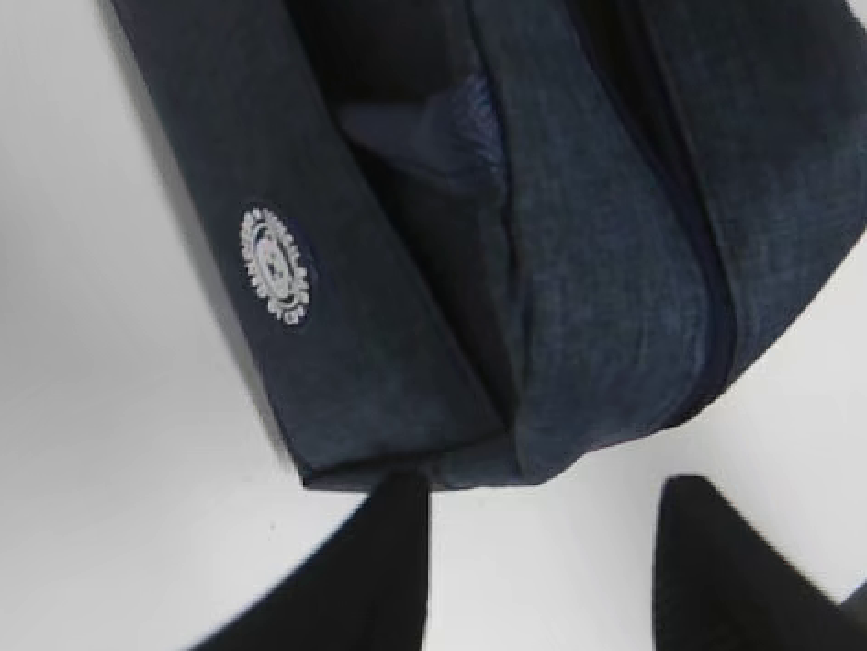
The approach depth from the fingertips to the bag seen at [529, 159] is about 70mm.
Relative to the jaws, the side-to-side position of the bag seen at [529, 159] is 3mm to the left.
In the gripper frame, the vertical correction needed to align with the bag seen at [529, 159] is 37mm up.
